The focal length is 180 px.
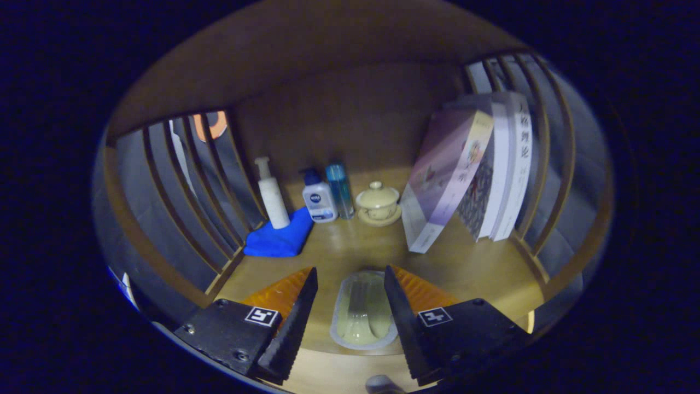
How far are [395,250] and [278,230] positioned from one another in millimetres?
244

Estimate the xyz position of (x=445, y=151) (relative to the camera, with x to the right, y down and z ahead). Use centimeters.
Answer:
(12.3, -7.5, 20.8)

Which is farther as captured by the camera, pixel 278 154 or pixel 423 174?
pixel 278 154

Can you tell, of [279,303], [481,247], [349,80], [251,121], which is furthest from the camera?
[251,121]

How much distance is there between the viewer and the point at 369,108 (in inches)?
11.18

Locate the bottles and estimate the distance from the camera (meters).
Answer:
(319, 200), 0.347 meters

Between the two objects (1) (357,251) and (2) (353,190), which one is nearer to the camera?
(1) (357,251)

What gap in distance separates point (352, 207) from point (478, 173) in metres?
0.258

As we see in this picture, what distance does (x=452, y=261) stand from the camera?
215 mm

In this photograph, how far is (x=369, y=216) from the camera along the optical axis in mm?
328

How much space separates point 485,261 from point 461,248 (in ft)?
0.169

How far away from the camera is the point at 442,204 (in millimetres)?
202

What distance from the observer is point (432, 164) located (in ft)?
0.819

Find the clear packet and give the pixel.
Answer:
(363, 311)

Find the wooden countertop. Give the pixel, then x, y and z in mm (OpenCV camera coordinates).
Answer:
(481,268), at (182, 113, 184)

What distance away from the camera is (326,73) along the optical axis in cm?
24.5

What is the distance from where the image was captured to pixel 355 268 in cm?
24.7

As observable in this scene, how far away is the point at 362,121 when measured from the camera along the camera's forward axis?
0.300 m

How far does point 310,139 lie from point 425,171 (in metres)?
0.229

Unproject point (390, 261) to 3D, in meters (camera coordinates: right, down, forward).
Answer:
(0.054, 0.106, 0.249)
